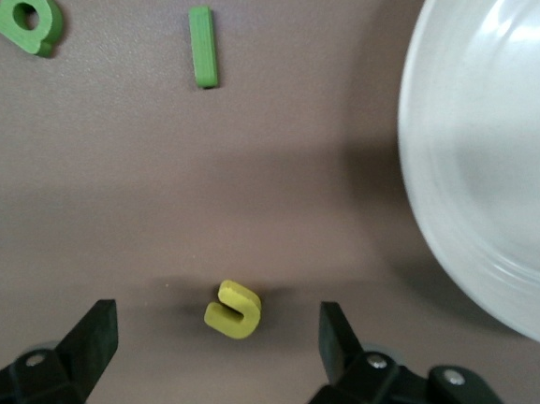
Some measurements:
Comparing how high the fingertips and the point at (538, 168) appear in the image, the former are lower.
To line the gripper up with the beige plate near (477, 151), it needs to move 0.11 metres right.
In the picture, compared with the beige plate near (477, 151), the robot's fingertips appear lower.
